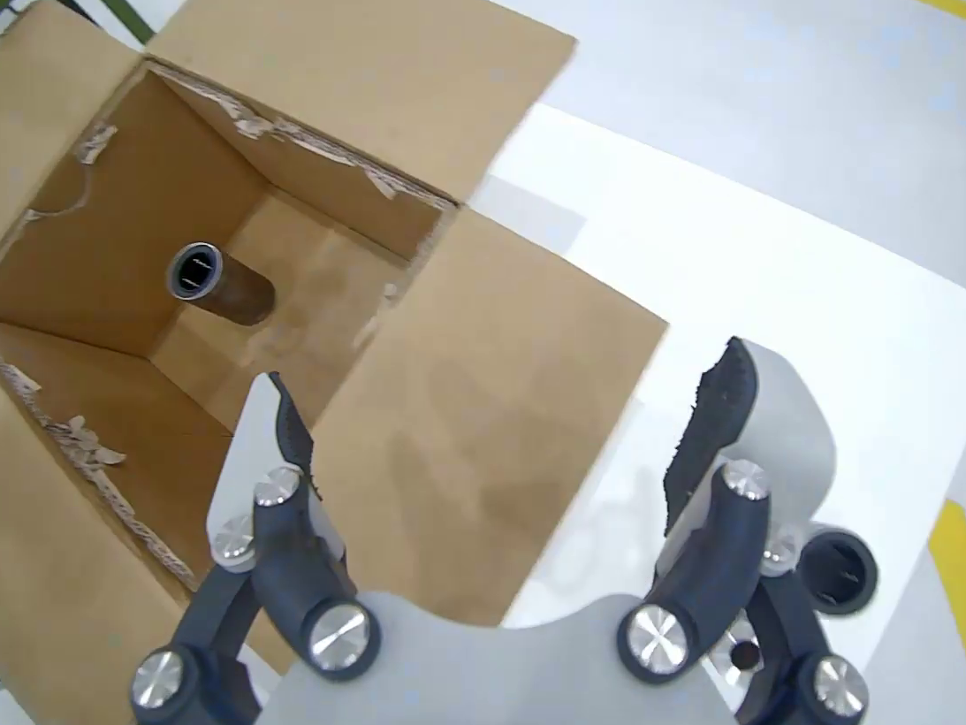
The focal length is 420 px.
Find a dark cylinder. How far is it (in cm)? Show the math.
Pixel: (203, 276)
Edges: (211, 312), (232, 258)
Size in pixels = sqrt((232 - 211)**2 + (312 - 258)**2) = 58 px
Real size ~ 4.8 cm
Distance from the camera = focal length * real size / size in pixels = 420 * 4.8 / 58 = 34.8 cm
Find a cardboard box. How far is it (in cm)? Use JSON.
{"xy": [314, 120], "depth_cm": 24.1}
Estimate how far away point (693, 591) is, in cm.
6.5
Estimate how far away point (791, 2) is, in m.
1.139
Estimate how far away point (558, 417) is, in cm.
18.6
